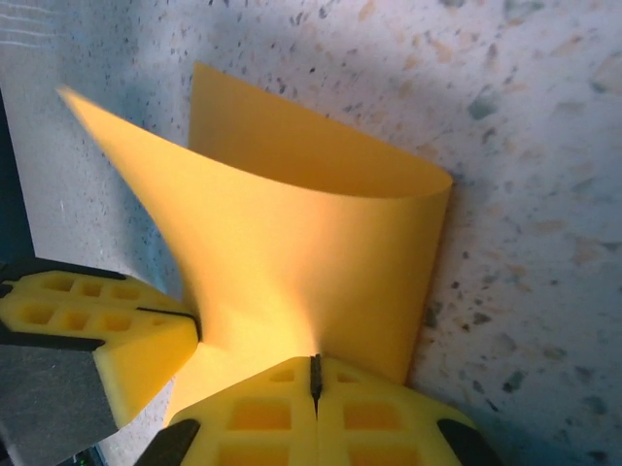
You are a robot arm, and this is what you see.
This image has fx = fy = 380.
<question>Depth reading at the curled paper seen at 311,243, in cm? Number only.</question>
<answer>8.2</answer>
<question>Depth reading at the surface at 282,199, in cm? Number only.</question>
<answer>8.8</answer>
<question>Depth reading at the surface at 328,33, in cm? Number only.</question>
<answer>7.5</answer>
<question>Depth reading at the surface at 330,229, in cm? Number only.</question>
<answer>7.7</answer>
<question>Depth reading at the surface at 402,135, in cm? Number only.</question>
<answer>6.7</answer>
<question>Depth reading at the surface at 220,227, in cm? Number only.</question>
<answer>11.6</answer>
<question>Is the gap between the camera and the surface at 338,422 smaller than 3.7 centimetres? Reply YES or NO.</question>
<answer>NO</answer>
